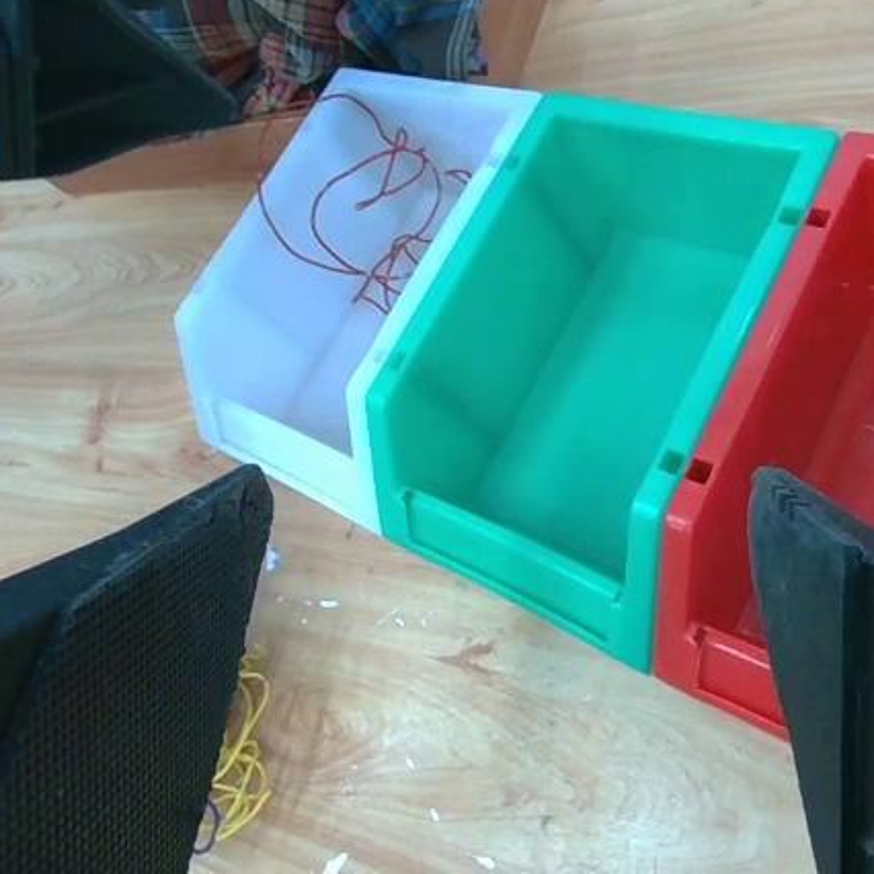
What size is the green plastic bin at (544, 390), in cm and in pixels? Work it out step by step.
Actual size ≈ 18.2 cm
Opposite edges: (488, 586), (659, 109)
Size in pixels = √((659 − 488)² + (586 − 109)²) = 507 px
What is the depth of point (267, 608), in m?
0.391
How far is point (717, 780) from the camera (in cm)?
28.8
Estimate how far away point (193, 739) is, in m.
0.116
